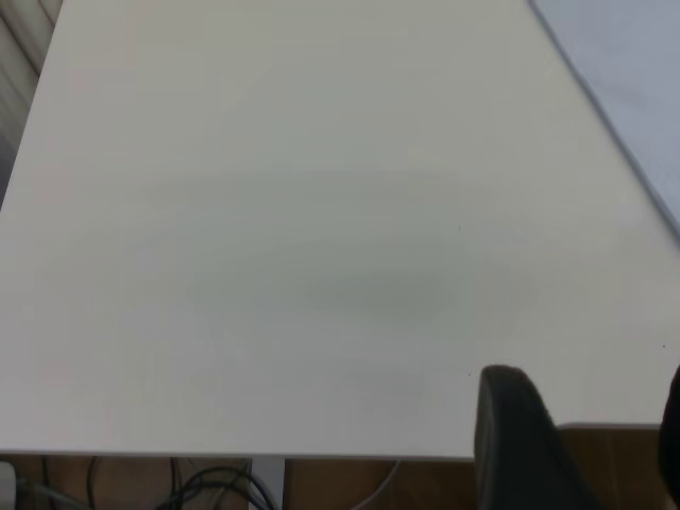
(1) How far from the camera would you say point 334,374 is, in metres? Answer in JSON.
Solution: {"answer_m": 0.471}
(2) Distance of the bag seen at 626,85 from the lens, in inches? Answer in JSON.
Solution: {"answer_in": 22.2}
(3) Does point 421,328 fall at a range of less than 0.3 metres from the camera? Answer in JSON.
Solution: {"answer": false}
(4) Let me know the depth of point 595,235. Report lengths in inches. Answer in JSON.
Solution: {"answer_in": 20.0}
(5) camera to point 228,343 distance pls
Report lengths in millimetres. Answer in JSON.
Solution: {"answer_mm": 483}
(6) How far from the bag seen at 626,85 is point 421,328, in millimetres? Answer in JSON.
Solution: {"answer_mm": 285}
